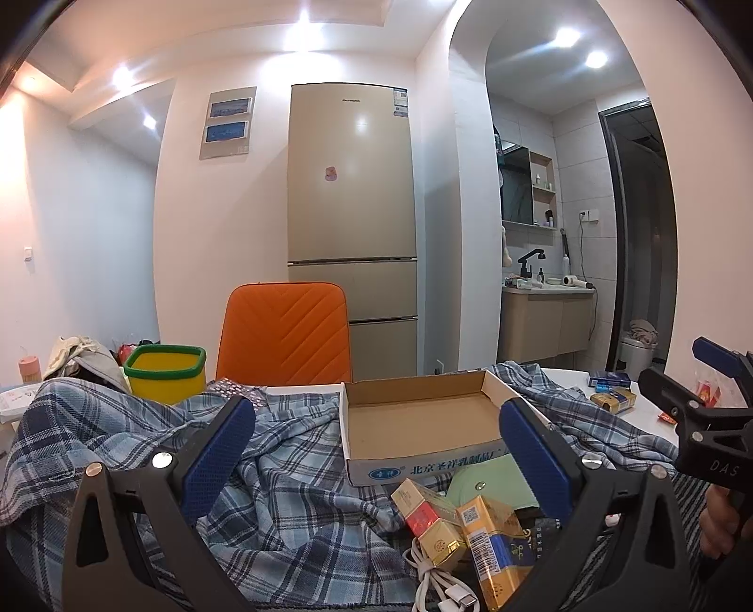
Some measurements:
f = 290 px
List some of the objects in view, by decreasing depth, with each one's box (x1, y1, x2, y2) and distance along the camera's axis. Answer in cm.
1. bathroom sink cabinet: [497, 288, 594, 362], 141.1 cm
2. beige refrigerator: [288, 83, 418, 380], 107.1 cm
3. orange chair: [216, 283, 352, 386], 70.3 cm
4. shallow cardboard box: [340, 371, 519, 486], 36.0 cm
5. yellow green plastic bin: [124, 344, 206, 405], 32.5 cm
6. green pouch: [447, 454, 539, 510], 20.8 cm
7. red and gold box: [392, 479, 468, 571], 15.7 cm

